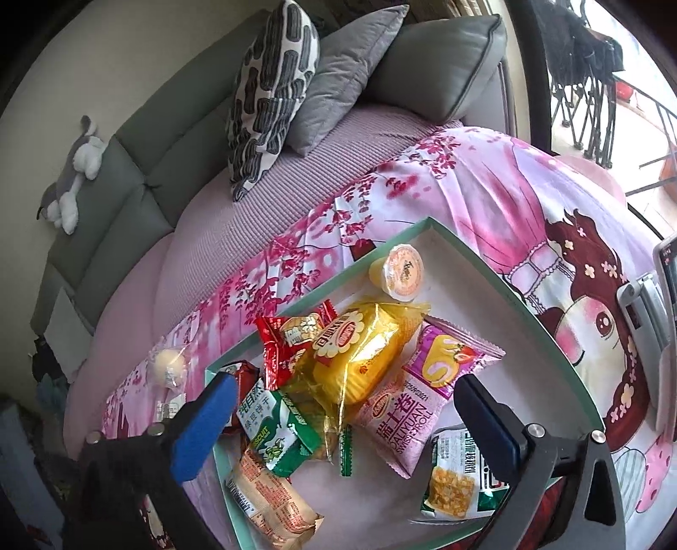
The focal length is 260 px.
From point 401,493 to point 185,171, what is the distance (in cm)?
100.9

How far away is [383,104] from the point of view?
428 mm

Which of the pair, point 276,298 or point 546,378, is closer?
point 546,378

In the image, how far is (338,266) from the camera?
28.2 cm

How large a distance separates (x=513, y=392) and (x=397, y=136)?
416 millimetres

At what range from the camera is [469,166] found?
0.865ft

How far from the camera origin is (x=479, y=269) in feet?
0.617

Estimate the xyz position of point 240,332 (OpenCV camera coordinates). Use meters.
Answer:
(-0.127, 0.042, 0.303)

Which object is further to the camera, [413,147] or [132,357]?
[132,357]

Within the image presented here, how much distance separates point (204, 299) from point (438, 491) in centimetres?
41.9

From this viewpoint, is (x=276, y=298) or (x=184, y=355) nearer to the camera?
(x=276, y=298)

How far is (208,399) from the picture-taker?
83 millimetres

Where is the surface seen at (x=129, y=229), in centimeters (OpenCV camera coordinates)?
(-84.8, -27.2, 74.7)

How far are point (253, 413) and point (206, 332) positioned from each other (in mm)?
208

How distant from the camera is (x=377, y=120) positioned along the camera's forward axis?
407 mm

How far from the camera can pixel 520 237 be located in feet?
0.659

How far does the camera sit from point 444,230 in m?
0.212

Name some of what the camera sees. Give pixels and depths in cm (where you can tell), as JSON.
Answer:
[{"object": "green biscuit pack", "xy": [275, 431], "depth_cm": 16.1}, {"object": "pink Swiss roll pack", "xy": [418, 393], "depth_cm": 14.5}, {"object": "jelly cup", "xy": [400, 270], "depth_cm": 20.8}, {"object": "plush toy", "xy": [76, 169]}, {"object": "stand", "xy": [660, 305]}, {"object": "mint-green tray", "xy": [478, 264], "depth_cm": 18.7}]
